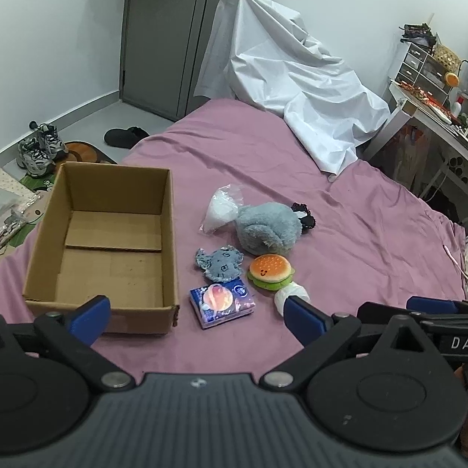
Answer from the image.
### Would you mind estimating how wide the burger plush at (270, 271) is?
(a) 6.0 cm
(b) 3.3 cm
(a)

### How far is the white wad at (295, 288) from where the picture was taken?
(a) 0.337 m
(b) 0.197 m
(a)

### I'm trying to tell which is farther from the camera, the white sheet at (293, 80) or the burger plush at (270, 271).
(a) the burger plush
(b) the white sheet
(b)

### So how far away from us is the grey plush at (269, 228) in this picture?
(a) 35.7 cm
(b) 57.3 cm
(a)

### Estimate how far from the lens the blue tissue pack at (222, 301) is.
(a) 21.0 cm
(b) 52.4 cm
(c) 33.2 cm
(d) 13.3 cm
(c)

